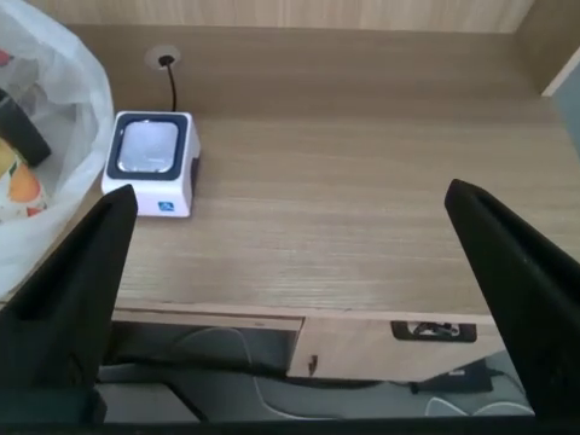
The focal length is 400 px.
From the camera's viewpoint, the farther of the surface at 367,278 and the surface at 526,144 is the surface at 526,144.
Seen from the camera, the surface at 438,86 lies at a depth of 55 centimetres.
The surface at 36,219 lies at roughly 38 centimetres from the camera.
